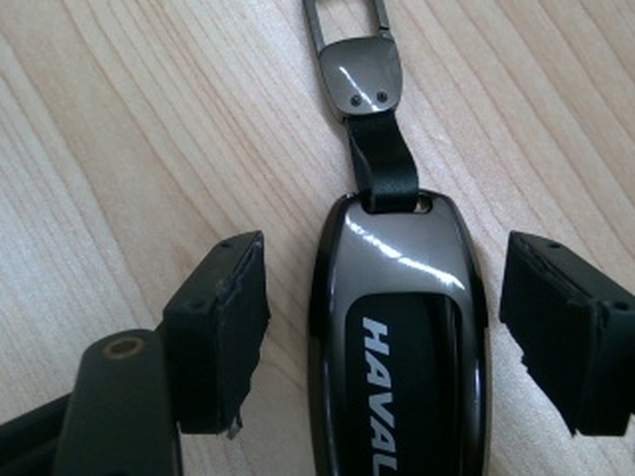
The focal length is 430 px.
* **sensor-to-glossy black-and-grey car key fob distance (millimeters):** 98
